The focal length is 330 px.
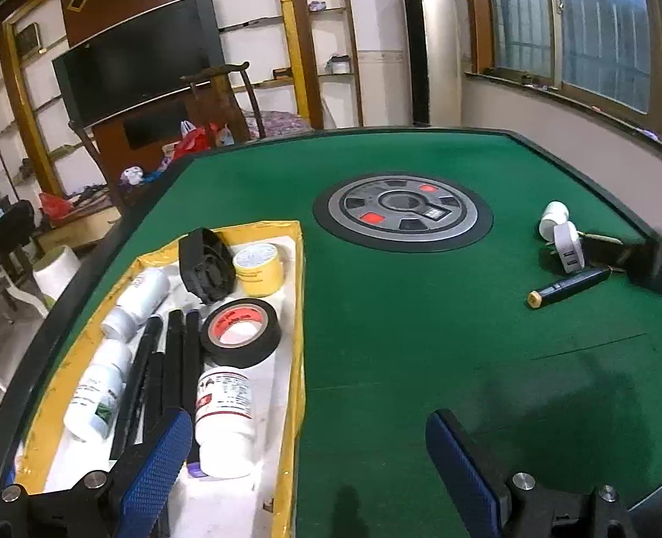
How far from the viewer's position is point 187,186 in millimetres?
579

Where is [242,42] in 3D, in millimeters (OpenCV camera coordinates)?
(-558, -1593, 1839)

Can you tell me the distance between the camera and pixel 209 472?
14.4 cm

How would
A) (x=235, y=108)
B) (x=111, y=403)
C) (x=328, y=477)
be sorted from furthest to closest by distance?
(x=235, y=108)
(x=111, y=403)
(x=328, y=477)

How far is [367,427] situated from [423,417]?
0.036 metres

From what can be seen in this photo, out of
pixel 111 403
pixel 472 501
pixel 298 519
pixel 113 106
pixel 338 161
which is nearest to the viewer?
pixel 472 501

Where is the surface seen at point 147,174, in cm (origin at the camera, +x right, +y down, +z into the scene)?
(-135.9, -76.9, 217.3)

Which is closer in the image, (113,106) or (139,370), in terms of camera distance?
(139,370)

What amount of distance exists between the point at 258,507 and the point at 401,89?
2566 mm

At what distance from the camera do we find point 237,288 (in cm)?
29.6

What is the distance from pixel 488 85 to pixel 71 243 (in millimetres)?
3094

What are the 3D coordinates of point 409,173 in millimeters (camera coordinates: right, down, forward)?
(125, -155, 507)

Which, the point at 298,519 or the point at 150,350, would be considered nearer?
the point at 298,519

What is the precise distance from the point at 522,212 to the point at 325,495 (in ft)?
1.368

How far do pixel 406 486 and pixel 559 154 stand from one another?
5.490ft

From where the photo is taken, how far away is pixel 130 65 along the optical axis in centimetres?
165.6

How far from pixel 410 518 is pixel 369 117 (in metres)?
2.499

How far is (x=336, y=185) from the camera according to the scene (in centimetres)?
48.4

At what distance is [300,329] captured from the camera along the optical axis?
0.617 ft

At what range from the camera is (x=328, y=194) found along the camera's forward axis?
46.2cm

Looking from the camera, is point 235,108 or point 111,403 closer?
point 111,403

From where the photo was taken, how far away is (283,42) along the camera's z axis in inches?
74.02

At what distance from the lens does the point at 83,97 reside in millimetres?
1675
